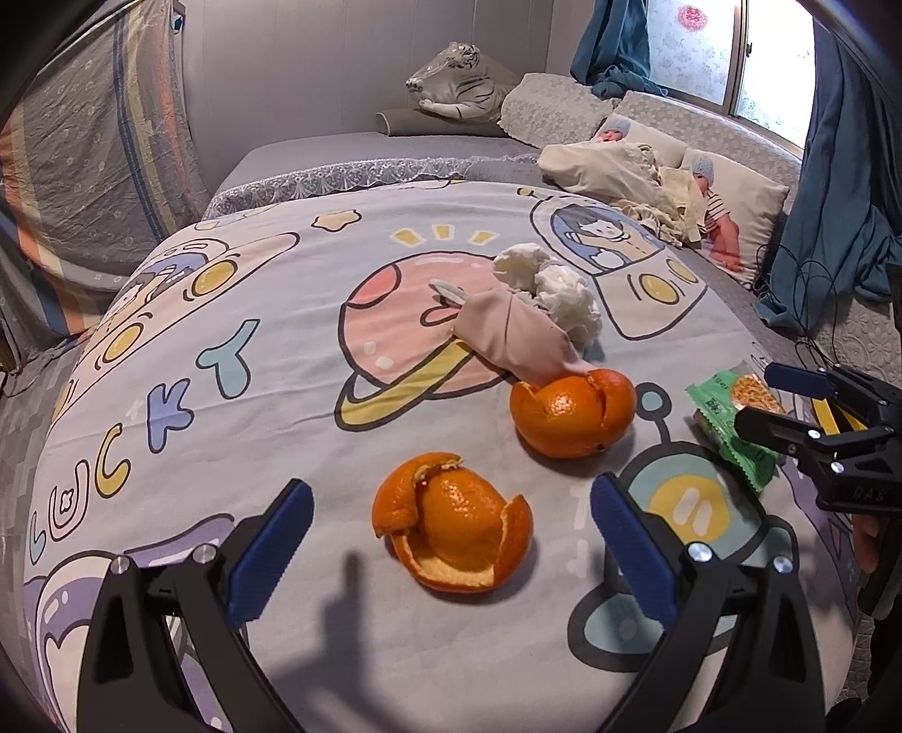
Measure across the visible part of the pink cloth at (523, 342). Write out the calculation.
Actual size ~ 3.9 cm
Edge pixels: (507, 370), (543, 312)
Apparent size = sqrt((543 - 507)**2 + (370 - 312)**2) = 68 px
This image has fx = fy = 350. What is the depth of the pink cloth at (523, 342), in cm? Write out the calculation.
Depth = focal length * actual size / apparent size = 350 * 3.9 / 68 = 20.1 cm
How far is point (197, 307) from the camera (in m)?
0.23
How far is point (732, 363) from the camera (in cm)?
22.4
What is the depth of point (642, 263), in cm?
31.5
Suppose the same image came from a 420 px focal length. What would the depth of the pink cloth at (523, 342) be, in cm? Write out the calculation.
Depth = focal length * actual size / apparent size = 420 * 3.9 / 68 = 24.1 cm
